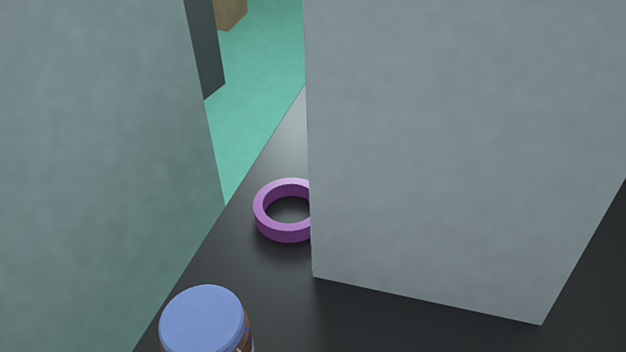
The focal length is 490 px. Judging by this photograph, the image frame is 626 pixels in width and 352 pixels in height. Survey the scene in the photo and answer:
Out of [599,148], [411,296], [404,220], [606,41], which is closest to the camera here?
[606,41]

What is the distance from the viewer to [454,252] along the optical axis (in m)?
0.51

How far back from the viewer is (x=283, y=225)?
0.64 metres

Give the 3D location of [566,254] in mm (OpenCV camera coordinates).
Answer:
(244, 75, 472)

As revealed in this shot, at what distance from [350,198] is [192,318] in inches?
7.59

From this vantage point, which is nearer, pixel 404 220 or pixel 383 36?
pixel 383 36

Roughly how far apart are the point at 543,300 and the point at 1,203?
74.5 centimetres

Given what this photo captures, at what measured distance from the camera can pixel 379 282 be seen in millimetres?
581

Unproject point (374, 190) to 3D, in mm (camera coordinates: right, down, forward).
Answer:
(61, 14, 482)

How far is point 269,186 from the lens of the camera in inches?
27.36

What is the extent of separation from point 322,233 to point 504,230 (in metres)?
0.19

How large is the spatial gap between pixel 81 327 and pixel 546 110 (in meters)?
0.93

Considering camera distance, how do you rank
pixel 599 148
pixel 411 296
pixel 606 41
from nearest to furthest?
1. pixel 606 41
2. pixel 599 148
3. pixel 411 296

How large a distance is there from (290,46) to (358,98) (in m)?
2.47

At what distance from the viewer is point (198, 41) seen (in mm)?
2228

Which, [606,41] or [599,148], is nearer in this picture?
[606,41]

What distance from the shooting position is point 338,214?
0.52 meters

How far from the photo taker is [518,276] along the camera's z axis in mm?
510

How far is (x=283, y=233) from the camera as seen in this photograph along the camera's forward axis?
25.11 inches

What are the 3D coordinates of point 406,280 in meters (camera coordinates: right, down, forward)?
(0.108, 0.121, 0.565)

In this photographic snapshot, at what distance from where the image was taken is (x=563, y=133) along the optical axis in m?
0.39

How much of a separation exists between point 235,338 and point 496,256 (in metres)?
0.28
